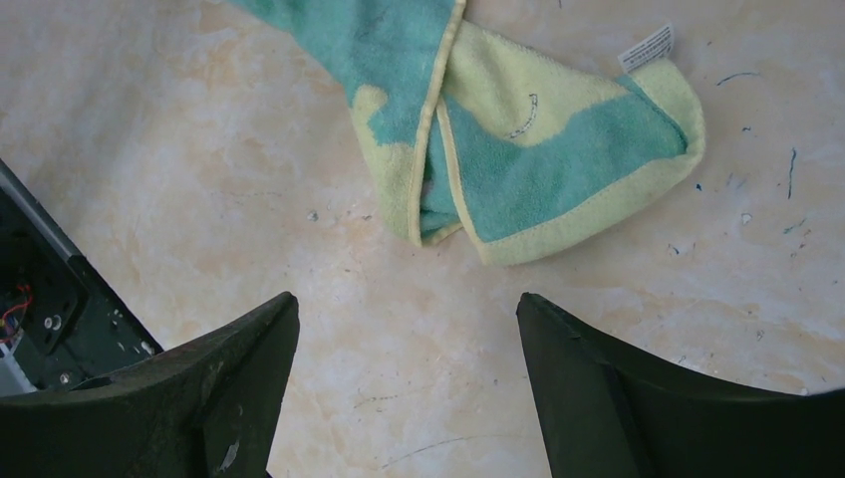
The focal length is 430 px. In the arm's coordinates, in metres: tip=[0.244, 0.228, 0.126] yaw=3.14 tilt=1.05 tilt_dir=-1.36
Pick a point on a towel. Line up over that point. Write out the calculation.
Towel: pixel (520, 148)
Spot straight below the gripper: (482, 302)
Error right in the picture: about 0.027 m
Error up in the picture: about 0.084 m
Picture right, in the arm's axes = (cos(yaw), sin(yaw)) = (cos(3.14), sin(3.14)) = (-1.000, 0.002)
Picture up, in the arm's axes = (-sin(yaw), cos(yaw)) = (-0.002, -1.000)
Move = error right * picture right + error up * picture up = 0.027 * (-1.000, 0.002) + 0.084 * (-0.002, -1.000) = (-0.027, -0.084) m
Target = tip + move = (0.244, 0.228) + (-0.027, -0.084) = (0.217, 0.144) m
Distance to move = sqrt((-0.027)^2 + (-0.084)^2) = 0.088 m
Already lined up (within 0.02 m)? 0.088 >= 0.02, so no
